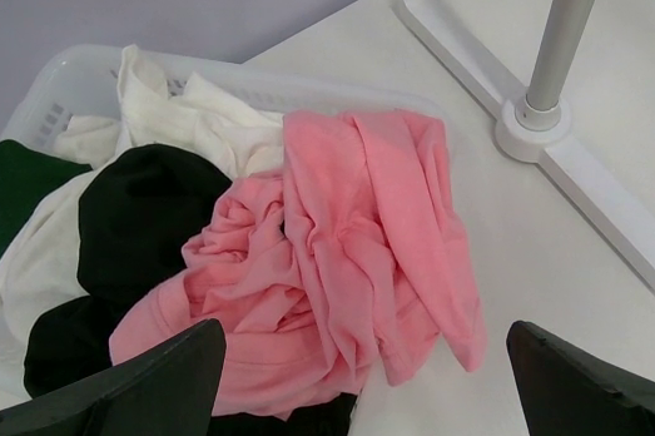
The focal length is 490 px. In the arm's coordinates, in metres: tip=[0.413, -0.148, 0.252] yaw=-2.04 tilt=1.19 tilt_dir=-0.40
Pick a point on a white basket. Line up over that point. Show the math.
White basket: at (75, 85)
Spot straight below the gripper: (409, 375)
Offset right in the image: about -0.277 m
Offset up in the image: about 0.241 m
Image right, in the arm's axes = (cos(yaw), sin(yaw)) = (cos(-2.04), sin(-2.04)) = (-0.452, -0.892)
Image up, in the arm's axes = (-sin(yaw), cos(yaw)) = (0.892, -0.452)
Move = offset right * image right + offset up * image up = -0.277 * (-0.452, -0.892) + 0.241 * (0.892, -0.452) = (0.340, 0.138) m
Goal = tip + move = (0.413, -0.148) + (0.340, 0.138) = (0.753, -0.010) m
Length of the move = sqrt(0.340^2 + 0.138^2) = 0.367 m
Lined up to begin with (within 0.02 m)? 0.367 >= 0.02, so no
